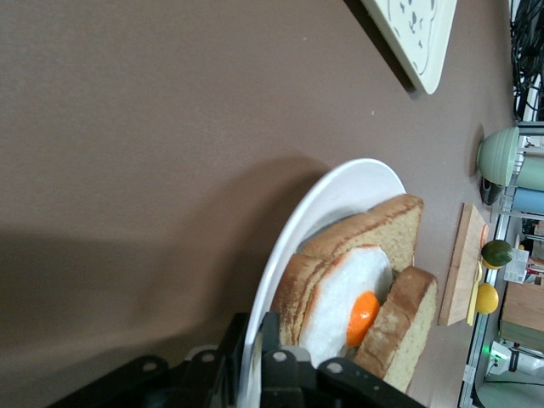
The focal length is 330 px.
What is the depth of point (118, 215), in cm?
11.8
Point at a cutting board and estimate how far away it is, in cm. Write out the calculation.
Position in the image: (471, 229)
Edges: (452, 323), (477, 209)
Apparent span = √((477 - 452)² + (323 - 209)²) = 117 px
Physical span ≈ 23.5 cm
Depth = focal length × physical span / apparent span = 330 × 23.5 / 117 = 66.3 cm
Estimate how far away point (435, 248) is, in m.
0.504
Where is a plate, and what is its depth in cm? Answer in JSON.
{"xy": [361, 183], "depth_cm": 20.4}
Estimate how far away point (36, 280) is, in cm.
10.1
